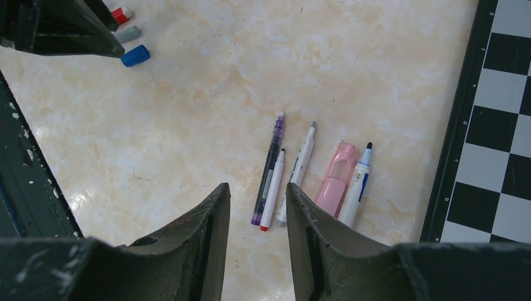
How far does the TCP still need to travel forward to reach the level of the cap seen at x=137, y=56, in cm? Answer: 21.7
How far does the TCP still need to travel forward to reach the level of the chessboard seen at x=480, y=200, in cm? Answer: 3.6
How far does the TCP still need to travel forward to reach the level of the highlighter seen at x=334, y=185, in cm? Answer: 6.4
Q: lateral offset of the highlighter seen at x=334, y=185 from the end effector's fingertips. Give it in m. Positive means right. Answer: 0.071
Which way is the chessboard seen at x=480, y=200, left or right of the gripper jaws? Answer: right
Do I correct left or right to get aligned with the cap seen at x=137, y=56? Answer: left
